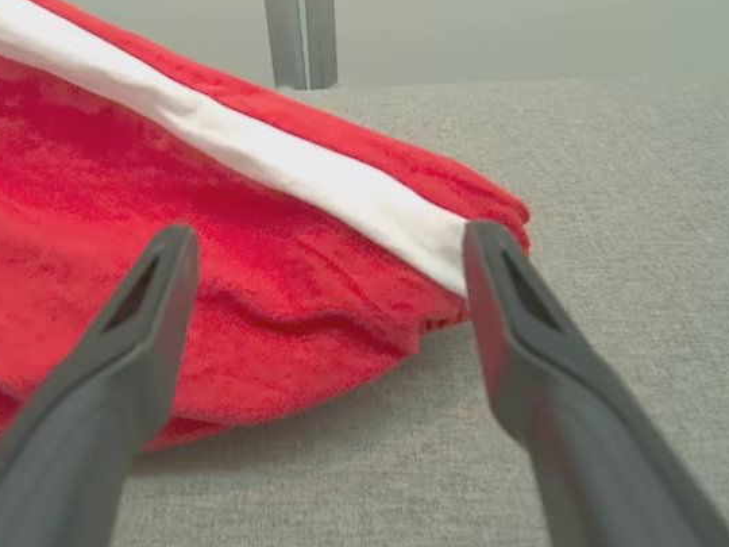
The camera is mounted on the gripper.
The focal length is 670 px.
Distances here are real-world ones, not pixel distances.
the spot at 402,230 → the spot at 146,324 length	0.120 meters
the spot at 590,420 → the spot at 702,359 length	0.193 meters
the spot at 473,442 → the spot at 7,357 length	0.141 meters
